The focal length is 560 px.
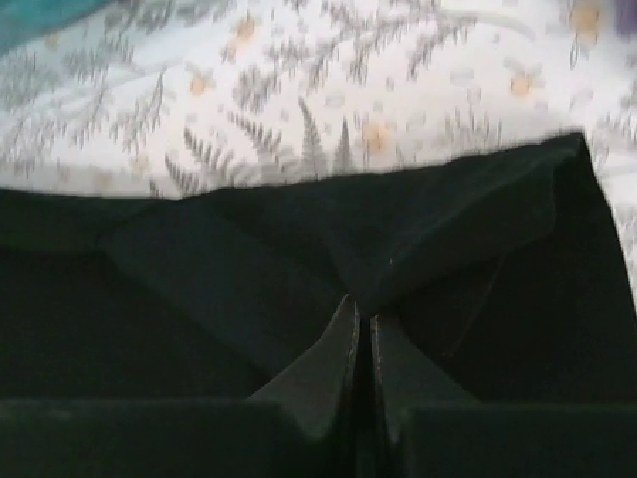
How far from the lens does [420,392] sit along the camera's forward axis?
0.271 ft

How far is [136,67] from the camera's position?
13.27 inches

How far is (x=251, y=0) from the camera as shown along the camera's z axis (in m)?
0.310

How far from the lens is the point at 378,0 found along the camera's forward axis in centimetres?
28.5

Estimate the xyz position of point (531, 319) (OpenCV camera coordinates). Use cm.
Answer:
(9.6, 3.7, 24.3)

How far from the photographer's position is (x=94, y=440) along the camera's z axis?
0.114 feet

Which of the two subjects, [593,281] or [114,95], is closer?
[593,281]

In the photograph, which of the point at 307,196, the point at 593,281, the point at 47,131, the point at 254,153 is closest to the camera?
the point at 593,281

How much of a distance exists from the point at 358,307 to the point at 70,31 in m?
0.306

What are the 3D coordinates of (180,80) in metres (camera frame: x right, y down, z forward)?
(-0.078, -0.091, 0.327)

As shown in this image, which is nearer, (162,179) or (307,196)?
(307,196)

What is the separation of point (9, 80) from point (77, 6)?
7.4cm

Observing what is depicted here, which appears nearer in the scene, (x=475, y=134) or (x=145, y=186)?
(x=475, y=134)

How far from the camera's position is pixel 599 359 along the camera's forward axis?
0.793ft

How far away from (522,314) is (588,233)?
0.049 metres

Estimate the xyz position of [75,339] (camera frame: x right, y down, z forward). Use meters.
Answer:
(-0.139, 0.058, 0.334)

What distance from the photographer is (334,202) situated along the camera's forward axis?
0.867ft

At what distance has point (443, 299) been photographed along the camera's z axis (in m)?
0.163

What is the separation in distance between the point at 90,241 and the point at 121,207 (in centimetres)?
2.6

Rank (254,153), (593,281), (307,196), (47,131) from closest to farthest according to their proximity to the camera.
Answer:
(593,281), (307,196), (254,153), (47,131)

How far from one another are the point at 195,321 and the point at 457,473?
11.13 inches

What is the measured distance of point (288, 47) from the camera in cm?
30.4

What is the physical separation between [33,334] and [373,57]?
0.253 metres
